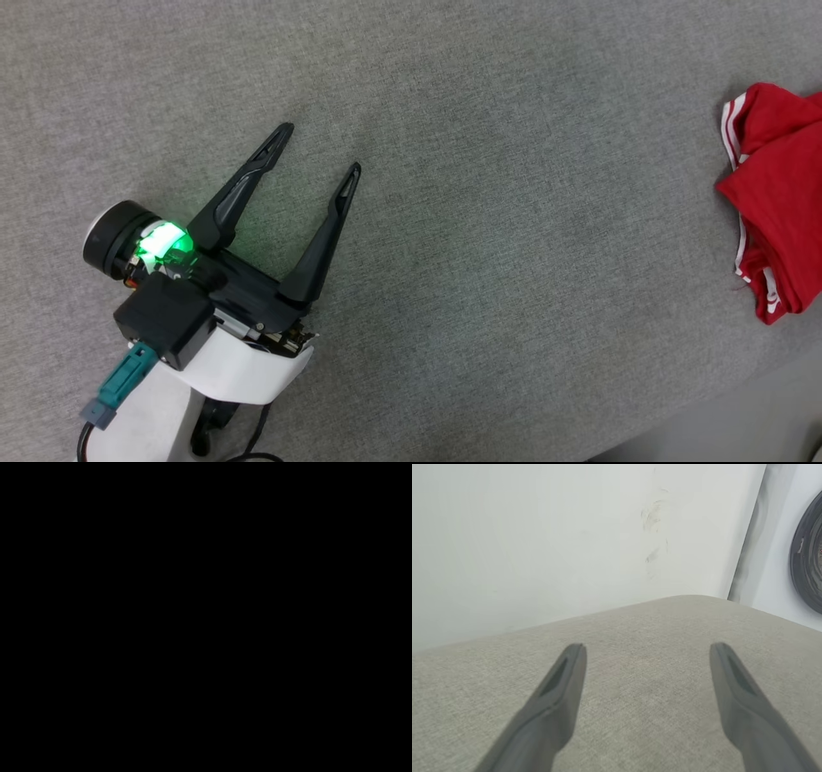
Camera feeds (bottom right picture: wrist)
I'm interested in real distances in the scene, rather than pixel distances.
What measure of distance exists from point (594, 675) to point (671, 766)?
0.352ft

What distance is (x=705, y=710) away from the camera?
0.731ft

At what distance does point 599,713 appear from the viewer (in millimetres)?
211

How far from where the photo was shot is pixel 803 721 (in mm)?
223

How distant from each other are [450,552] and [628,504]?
0.341 m

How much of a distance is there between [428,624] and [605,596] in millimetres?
329

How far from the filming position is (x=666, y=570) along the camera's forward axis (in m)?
0.809

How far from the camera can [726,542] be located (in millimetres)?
958

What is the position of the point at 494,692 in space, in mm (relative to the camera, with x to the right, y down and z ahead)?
(-83, 51, 225)

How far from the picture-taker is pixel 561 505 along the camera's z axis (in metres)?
0.543

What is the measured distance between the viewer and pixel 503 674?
0.819 ft

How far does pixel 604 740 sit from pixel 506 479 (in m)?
0.414

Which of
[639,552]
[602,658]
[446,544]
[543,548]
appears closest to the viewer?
[602,658]

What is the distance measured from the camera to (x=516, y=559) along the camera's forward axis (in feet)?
1.703

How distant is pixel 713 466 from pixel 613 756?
2.637ft

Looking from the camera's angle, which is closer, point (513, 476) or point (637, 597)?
point (513, 476)

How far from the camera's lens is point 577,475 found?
1.778 ft

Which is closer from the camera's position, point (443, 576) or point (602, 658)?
point (602, 658)

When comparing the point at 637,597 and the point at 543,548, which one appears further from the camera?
the point at 637,597

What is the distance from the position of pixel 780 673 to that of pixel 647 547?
1.611 ft

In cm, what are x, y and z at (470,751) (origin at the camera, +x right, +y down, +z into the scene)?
(-7.6, 7.0, 17.1)

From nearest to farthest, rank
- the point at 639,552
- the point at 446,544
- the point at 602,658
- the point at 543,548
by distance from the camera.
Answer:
1. the point at 602,658
2. the point at 446,544
3. the point at 543,548
4. the point at 639,552

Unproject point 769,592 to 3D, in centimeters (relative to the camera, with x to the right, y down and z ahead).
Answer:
(45.3, -7.9, 88.9)
